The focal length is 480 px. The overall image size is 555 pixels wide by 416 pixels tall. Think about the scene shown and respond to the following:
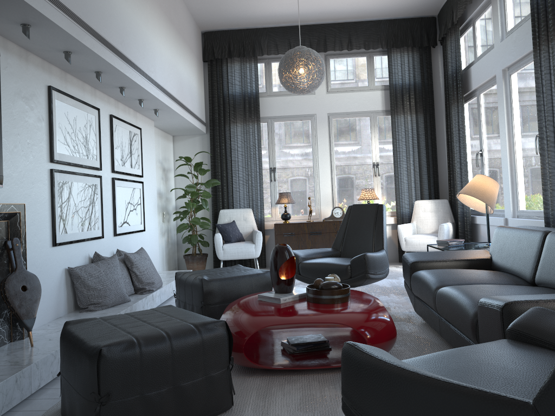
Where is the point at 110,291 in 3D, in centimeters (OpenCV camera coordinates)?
(-122, 75, 351)

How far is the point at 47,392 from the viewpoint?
2.29 metres

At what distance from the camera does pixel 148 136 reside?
5.35 meters

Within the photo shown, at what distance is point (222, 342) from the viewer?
6.44 feet

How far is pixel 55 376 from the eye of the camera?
8.01 ft

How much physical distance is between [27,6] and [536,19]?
361 cm

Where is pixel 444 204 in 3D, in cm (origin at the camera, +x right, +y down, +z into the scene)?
(213, 20, 612)

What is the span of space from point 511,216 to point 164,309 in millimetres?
3750

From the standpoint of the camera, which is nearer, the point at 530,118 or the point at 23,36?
the point at 23,36

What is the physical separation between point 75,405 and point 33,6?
189cm

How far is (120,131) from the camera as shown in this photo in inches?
176

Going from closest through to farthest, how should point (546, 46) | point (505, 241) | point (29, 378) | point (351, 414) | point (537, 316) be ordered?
point (351, 414) → point (537, 316) → point (29, 378) → point (505, 241) → point (546, 46)

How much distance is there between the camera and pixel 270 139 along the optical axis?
263 inches

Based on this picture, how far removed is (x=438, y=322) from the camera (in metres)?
2.75

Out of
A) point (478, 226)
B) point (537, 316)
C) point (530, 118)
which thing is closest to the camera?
point (537, 316)

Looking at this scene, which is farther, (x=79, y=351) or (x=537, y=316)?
(x=79, y=351)

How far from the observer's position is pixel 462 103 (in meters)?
5.69

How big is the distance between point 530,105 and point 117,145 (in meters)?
3.77

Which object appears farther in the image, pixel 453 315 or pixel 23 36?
pixel 23 36

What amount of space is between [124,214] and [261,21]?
3371mm

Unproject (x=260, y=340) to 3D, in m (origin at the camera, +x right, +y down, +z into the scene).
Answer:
(-0.10, 0.93, 2.94)

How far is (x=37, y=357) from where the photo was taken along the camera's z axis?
7.72ft

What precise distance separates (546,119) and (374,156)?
116 inches
